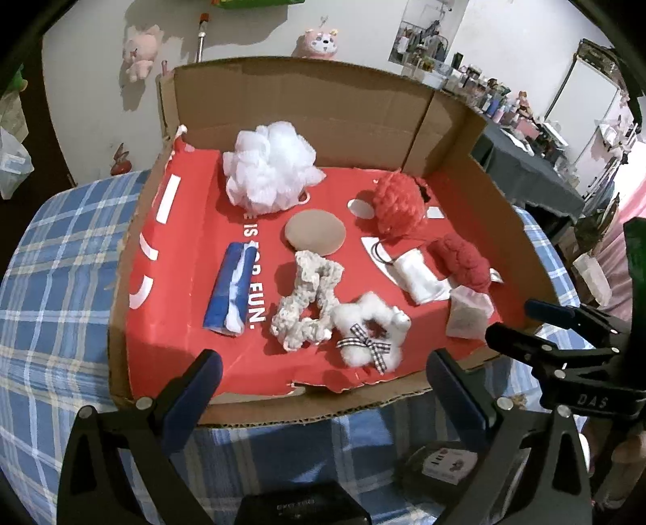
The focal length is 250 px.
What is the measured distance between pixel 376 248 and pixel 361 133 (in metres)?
0.14

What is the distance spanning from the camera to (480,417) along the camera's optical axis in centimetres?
5.8

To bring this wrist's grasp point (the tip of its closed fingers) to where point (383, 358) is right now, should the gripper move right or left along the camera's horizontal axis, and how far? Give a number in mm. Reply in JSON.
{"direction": "right", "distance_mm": 41}

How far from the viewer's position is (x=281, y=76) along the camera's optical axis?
0.580 feet

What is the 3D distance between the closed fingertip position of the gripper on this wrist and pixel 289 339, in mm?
30

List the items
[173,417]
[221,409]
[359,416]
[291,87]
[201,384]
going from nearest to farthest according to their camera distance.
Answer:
1. [173,417]
2. [201,384]
3. [221,409]
4. [359,416]
5. [291,87]

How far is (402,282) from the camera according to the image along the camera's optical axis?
0.22 meters

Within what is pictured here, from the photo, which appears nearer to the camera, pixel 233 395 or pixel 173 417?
pixel 173 417

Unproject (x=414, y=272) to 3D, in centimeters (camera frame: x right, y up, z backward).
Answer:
(7.9, 0.7, -20.6)

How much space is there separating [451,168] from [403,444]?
0.34 metres

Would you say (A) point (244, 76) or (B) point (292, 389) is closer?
(B) point (292, 389)

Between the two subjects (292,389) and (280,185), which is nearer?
(292,389)

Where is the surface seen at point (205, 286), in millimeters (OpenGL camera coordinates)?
(-90, -5, -173)

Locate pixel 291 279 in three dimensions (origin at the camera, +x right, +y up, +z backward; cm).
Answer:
(-2.6, 0.1, -20.0)

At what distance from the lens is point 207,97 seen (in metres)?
0.17

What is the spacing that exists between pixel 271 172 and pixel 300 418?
0.18m

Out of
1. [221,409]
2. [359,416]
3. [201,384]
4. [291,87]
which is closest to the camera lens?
[201,384]

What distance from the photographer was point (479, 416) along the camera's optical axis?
59mm

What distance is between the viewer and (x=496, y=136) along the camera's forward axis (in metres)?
0.61

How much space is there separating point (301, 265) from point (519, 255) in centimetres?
23.6

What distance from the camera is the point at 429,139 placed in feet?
0.88

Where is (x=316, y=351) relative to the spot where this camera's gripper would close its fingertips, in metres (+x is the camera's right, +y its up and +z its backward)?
(-0.005, -0.016, -0.043)

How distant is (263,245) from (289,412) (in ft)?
0.46

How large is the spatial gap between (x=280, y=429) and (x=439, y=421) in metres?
0.12

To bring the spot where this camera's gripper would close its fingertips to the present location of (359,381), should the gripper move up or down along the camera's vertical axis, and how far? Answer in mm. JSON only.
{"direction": "down", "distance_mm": 34}

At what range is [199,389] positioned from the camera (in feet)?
0.27

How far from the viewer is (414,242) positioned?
0.25 metres
